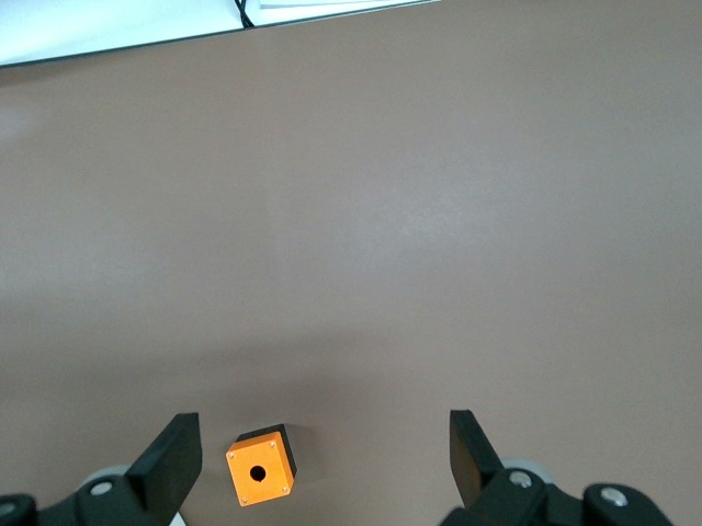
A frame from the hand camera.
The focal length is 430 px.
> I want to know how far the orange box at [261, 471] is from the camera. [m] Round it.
0.59 metres
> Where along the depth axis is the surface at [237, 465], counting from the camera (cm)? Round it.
58 centimetres
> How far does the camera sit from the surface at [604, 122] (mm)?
618 millimetres
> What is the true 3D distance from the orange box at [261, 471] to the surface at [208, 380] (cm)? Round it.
15 centimetres
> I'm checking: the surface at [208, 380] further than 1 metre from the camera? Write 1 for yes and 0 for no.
0
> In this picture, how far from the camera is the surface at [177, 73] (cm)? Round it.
64 centimetres
